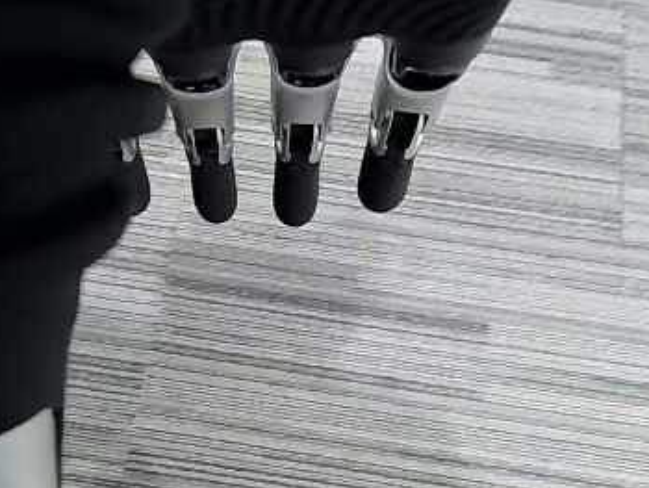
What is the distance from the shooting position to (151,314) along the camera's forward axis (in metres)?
0.54

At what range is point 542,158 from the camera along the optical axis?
673 millimetres

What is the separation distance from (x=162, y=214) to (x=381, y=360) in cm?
25.9

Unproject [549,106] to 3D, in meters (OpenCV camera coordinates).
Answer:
(0.235, -0.140, 0.700)

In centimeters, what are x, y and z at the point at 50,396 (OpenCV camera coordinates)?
(-3.8, 2.1, 7.7)

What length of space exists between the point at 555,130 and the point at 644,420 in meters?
0.31

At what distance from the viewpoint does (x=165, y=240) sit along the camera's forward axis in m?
0.58

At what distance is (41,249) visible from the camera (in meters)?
0.06

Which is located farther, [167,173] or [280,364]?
[167,173]

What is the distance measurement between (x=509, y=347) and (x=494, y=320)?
0.03 metres

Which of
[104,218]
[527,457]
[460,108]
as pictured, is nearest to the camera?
[104,218]

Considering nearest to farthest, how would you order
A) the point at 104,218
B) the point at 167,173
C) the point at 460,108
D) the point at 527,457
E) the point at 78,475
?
the point at 104,218 < the point at 78,475 < the point at 527,457 < the point at 167,173 < the point at 460,108

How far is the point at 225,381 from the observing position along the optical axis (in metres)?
0.53

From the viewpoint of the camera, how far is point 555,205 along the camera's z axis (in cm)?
65.2

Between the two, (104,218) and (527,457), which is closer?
(104,218)

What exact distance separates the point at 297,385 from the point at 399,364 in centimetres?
10.0

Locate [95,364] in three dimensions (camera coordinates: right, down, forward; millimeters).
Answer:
(-212, 109, 516)

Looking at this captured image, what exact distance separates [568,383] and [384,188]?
0.42 m

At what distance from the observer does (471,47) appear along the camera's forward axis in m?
0.16

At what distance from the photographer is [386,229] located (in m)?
0.61

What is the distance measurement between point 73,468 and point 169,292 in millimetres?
185

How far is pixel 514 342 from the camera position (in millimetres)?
586
